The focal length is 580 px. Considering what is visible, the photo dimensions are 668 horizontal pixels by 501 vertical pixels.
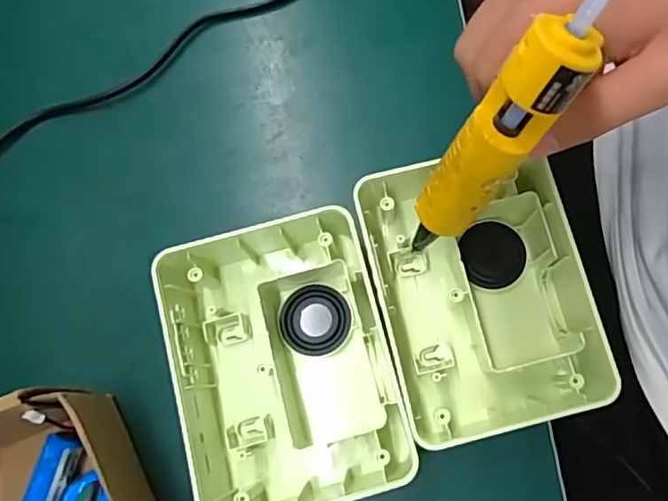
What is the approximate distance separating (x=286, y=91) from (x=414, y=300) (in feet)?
0.51

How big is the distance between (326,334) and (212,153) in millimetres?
134

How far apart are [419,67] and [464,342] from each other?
0.574ft

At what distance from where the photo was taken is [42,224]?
1.196ft

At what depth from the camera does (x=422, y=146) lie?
346 mm

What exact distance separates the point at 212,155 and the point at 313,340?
0.13 metres

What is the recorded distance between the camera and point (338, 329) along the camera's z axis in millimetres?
326

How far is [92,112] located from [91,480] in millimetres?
219

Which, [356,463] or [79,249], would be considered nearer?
[356,463]

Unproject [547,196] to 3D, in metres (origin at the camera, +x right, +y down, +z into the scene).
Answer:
(0.114, -0.029, 0.297)

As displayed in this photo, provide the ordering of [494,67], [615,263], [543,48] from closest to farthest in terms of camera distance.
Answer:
[543,48] → [494,67] → [615,263]

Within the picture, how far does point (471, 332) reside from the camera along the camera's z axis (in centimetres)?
32.5

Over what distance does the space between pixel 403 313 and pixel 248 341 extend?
0.09 metres

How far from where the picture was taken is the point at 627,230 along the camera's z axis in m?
0.38

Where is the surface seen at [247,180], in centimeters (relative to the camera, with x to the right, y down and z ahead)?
(-5.1, -4.3, 36.1)

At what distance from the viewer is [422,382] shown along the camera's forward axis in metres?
0.32

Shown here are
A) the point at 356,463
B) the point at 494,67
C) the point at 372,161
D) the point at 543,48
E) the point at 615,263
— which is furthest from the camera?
the point at 615,263

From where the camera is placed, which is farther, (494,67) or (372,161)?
(372,161)

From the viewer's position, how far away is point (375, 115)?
14.14 inches

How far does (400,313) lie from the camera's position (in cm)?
32.6

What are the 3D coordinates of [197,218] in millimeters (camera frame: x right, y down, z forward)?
(-79, -19, 356)

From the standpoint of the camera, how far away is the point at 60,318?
13.98 inches
